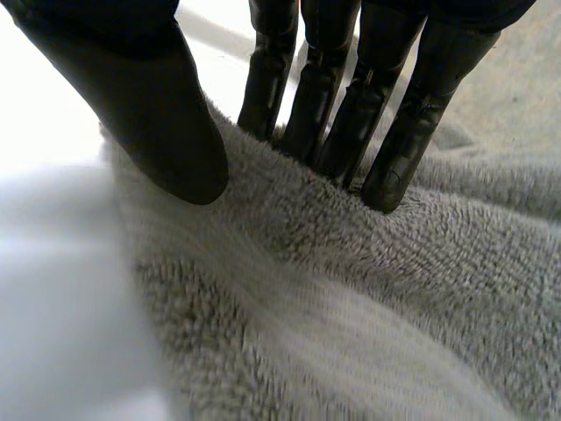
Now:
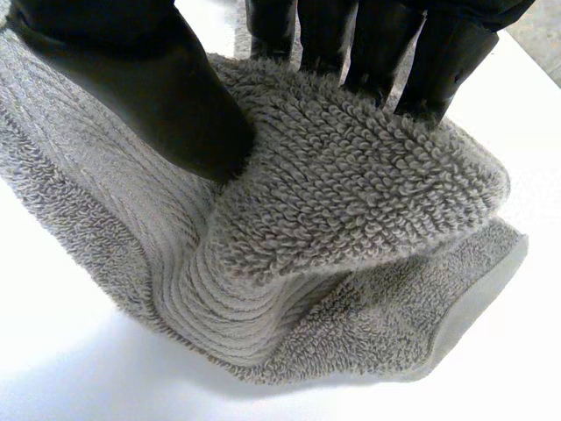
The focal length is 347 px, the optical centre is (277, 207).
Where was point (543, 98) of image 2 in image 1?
out of view
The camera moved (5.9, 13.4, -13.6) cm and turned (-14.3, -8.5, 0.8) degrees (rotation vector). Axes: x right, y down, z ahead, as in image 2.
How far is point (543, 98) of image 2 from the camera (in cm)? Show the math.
In image 1: out of view, so can't triangulate
Depth ≈ 53.3 cm
